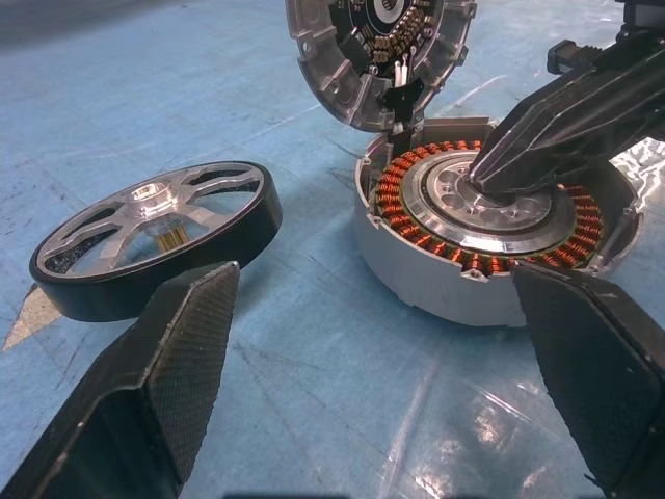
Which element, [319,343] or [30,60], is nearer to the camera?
[319,343]

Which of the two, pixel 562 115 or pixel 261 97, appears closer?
pixel 562 115

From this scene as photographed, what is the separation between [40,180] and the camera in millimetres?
204

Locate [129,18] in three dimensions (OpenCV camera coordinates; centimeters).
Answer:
(-20.0, -22.8, 39.6)

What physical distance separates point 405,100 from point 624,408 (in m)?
0.13

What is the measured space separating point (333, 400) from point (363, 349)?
0.78 inches

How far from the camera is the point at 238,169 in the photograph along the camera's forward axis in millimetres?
164

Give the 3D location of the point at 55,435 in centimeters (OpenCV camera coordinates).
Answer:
(-3.6, 2.4, 5.3)

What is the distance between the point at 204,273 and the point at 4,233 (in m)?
0.15

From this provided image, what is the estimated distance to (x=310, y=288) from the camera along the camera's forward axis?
151 mm

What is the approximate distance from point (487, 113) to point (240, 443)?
224mm

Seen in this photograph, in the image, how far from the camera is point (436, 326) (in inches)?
5.46

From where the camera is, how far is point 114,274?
0.11 m

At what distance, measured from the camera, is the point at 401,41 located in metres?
0.15

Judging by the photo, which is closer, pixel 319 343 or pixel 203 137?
pixel 319 343

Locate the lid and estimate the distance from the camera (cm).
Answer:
[376, 54], 14.9 cm

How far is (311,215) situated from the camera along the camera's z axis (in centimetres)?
18.0

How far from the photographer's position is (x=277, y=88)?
27.4 centimetres
